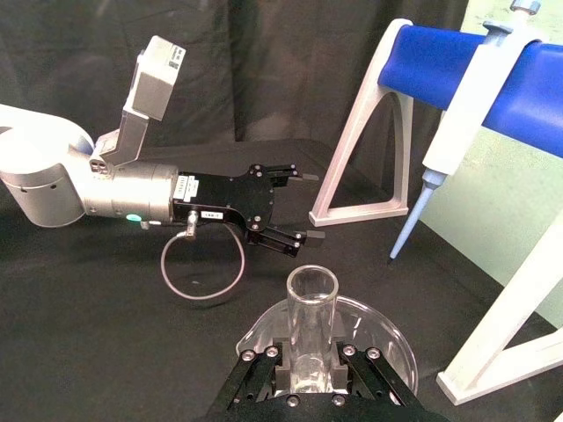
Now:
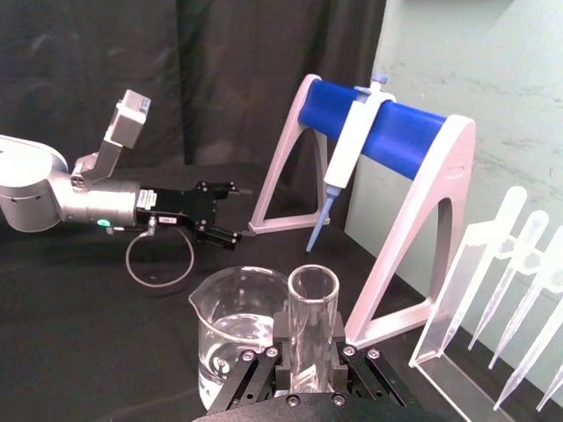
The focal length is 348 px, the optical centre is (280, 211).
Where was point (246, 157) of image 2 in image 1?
[304, 133]
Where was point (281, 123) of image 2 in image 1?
[348, 90]
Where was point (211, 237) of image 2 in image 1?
[267, 239]
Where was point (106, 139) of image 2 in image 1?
[126, 108]
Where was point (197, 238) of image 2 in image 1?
[249, 239]
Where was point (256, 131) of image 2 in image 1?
[316, 102]
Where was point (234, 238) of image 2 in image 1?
[297, 241]
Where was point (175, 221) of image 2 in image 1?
[221, 216]
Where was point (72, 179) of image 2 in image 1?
[91, 164]
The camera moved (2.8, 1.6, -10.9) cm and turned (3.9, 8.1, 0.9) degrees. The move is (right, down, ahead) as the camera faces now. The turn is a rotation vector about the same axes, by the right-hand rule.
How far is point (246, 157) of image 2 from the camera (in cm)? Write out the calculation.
Match in image 1: (304, 133)
Lens distortion: small
Corrected for the turn = (304, 133) rotated by (-3.9, -8.1, -0.9) degrees = (254, 158)
Parallax in x = 254 - 246 = 8 px, too small to triangulate
Depth ~ 94.1 cm
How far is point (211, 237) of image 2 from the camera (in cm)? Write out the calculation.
Match in image 1: (267, 239)
Lens distortion: small
Corrected for the turn = (267, 239) rotated by (-3.9, -8.1, -0.9) degrees = (217, 264)
Parallax in y = 264 - 237 = 27 px
Pixels from centre = 264 - 211 = 53 px
Depth = (focal length * move down - pixels from centre * move ahead) / parallax = (348 * 1.6 - 53 * (-10.9)) / 27 = (556.8 - (-577.7)) / 27 = 1134.5 / 27 = 42.0 cm
